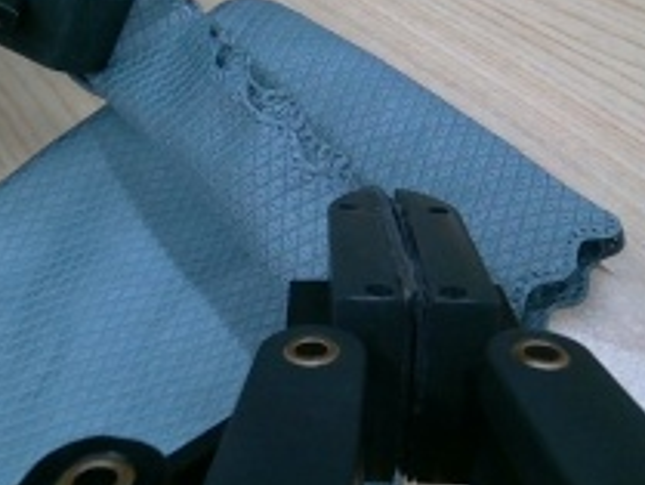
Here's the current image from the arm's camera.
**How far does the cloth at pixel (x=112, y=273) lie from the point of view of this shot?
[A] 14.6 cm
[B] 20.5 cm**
A

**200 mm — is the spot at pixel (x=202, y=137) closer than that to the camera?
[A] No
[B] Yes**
B

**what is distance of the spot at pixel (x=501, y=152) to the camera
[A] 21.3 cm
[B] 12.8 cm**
B

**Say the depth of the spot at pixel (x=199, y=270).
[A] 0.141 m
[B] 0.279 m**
A

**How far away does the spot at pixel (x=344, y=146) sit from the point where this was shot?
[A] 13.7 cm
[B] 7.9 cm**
A

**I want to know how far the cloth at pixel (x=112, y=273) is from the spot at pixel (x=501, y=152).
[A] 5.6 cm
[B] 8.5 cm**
B

